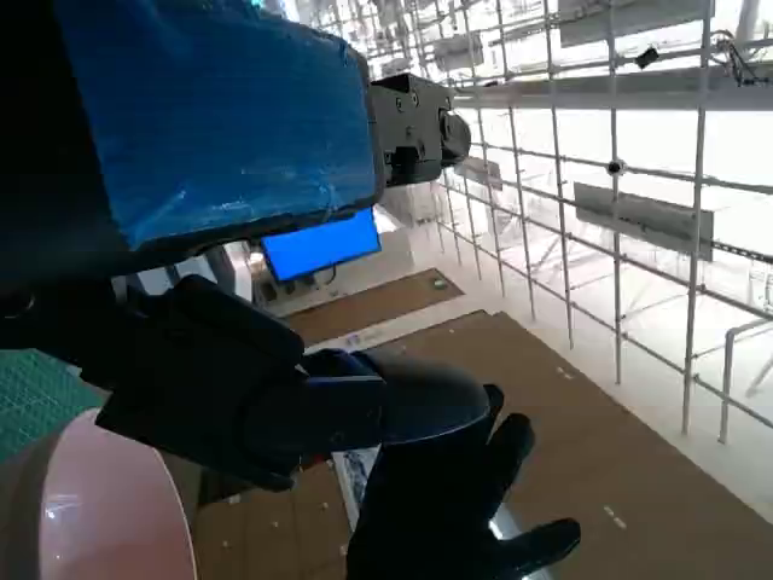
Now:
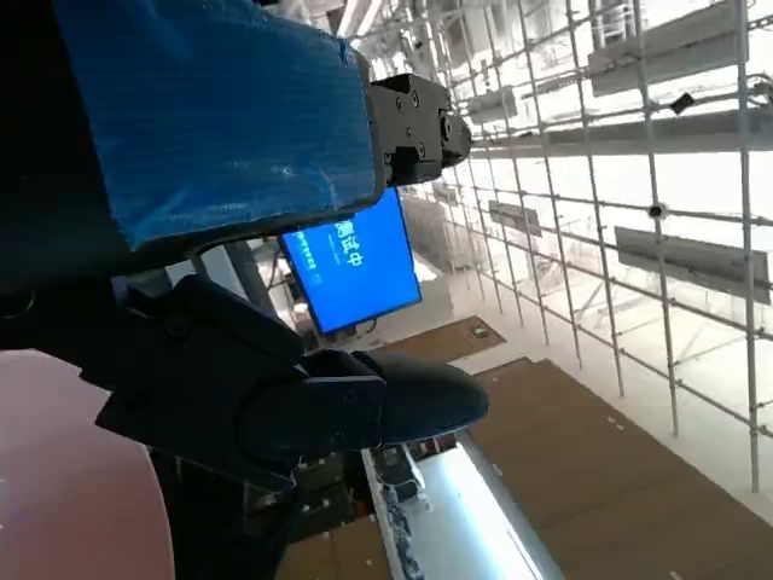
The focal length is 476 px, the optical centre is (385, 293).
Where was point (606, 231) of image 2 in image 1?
[566, 186]
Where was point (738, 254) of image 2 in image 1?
[687, 212]
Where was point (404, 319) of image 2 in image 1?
[363, 270]
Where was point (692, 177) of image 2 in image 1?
[651, 134]
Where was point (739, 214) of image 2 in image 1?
[692, 173]
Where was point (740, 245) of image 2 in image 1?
[690, 204]
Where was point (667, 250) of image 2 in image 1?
[622, 207]
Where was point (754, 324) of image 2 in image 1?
[696, 281]
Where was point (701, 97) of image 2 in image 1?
[665, 52]
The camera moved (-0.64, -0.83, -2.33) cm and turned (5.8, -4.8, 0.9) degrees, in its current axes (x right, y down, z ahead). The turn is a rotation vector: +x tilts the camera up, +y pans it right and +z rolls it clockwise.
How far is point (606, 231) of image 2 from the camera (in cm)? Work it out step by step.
In image 1: (566, 186)
Lens distortion: small
With the camera's turn undone = (566, 186) rotated by (-5.8, 4.8, -0.9) degrees = (608, 230)
Parallax in x = 608 - 606 = 2 px, too small to triangulate
Depth by eye ~ 355.3 cm
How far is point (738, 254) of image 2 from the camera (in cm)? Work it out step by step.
In image 1: (687, 212)
Lens distortion: small
With the camera's turn undone = (687, 212) rotated by (-5.8, 4.8, -0.9) degrees = (741, 252)
Parallax in x = 741 - 738 = 3 px, too small to triangulate
Depth by eye ~ 251.9 cm
